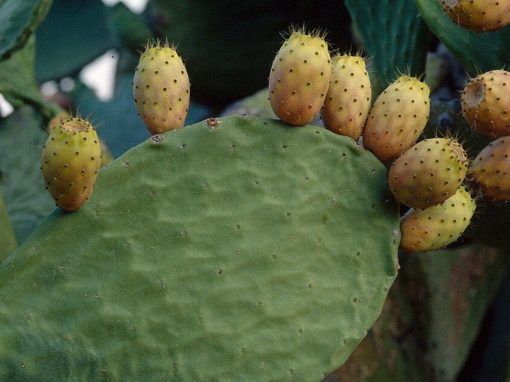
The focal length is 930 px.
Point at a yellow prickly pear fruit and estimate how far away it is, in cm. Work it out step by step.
Location: (299, 78)
Endpoints: (291, 124), (308, 34)
Size in pixels = sqrt((308 - 291)^2 + (124 - 34)^2) = 92 px
Physical size: about 7.4 cm
Depth = focal length * physical size / size in pixels = 930 * 7.4 / 92 = 74.8 cm
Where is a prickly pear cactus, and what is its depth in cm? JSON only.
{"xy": [186, 285], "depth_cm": 73.3}
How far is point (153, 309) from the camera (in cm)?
72.6
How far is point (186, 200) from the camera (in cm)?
75.2
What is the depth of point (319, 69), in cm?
73.5
